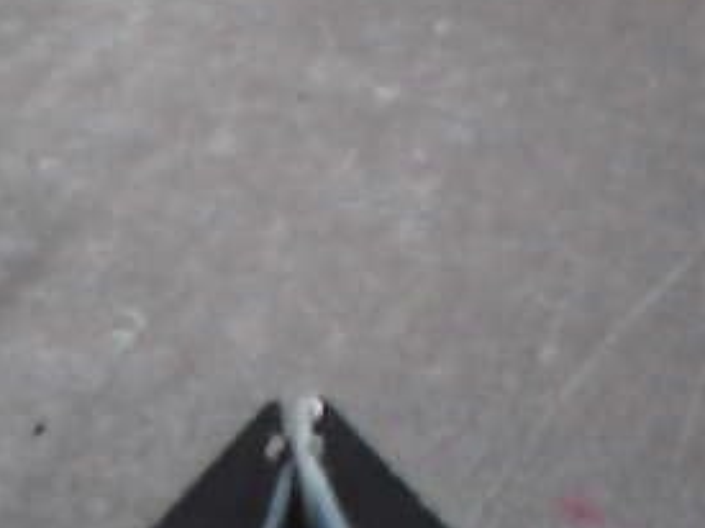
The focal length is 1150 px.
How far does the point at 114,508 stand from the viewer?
31.8 cm

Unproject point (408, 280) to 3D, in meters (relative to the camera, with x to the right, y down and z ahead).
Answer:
(0.020, 0.006, 0.407)

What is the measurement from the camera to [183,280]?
0.409 m

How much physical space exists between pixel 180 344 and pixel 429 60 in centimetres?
24.3

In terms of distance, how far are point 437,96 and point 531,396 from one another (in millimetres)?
211

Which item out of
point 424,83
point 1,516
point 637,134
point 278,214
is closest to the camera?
point 1,516

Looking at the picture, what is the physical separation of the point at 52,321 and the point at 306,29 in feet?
0.865

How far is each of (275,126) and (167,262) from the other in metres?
0.111

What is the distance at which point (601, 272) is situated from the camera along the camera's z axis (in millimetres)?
409

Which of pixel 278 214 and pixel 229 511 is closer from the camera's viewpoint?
pixel 229 511

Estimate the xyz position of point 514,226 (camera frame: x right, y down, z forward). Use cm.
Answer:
(6.0, -1.4, 43.5)

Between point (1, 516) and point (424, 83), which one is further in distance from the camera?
point (424, 83)

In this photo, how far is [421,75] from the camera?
549 millimetres

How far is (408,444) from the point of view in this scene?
1.111ft

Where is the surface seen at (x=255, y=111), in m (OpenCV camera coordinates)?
(-0.044, -0.069, 0.520)

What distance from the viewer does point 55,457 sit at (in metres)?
0.335

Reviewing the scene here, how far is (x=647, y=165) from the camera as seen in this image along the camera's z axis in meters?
0.472

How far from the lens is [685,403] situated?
1.157ft

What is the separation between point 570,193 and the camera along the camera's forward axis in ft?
1.492

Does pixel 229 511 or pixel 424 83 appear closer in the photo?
pixel 229 511

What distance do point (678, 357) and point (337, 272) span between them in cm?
11.8

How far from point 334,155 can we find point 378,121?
0.035m

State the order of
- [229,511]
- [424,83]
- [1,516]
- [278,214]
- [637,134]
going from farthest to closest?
1. [424,83]
2. [637,134]
3. [278,214]
4. [1,516]
5. [229,511]
